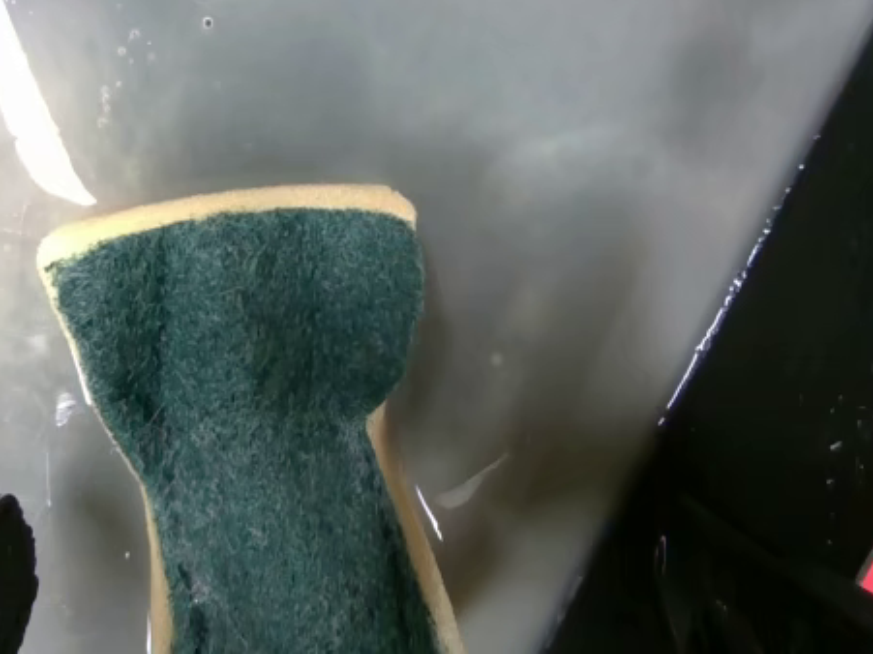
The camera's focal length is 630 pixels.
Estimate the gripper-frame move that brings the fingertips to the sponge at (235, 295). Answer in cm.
left: 1.5, up: 3.3, forward: 1.2

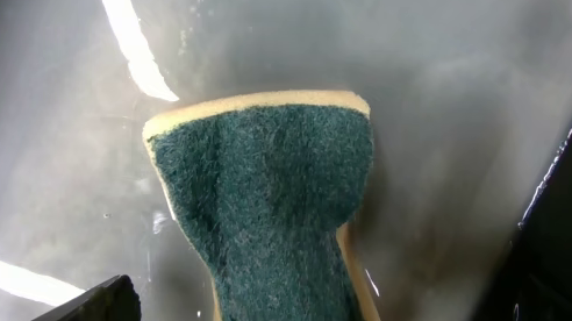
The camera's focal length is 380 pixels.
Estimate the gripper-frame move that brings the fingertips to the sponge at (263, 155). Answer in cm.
left: 1.4, up: 3.6, forward: 0.7

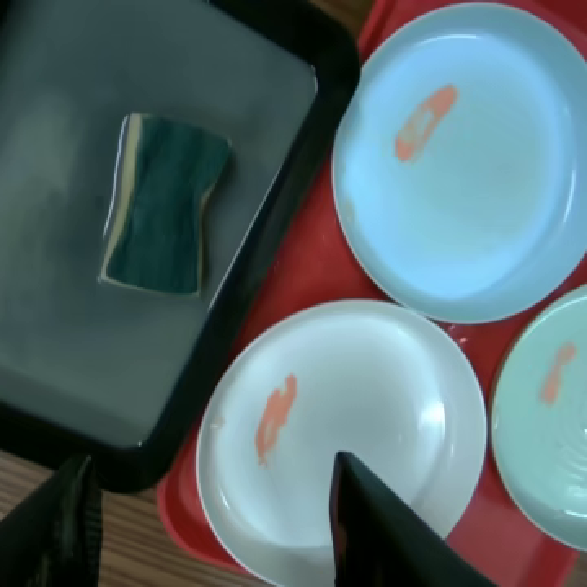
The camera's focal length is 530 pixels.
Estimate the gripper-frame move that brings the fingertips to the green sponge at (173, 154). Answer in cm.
left: 2.1, up: 1.8, forward: 20.3

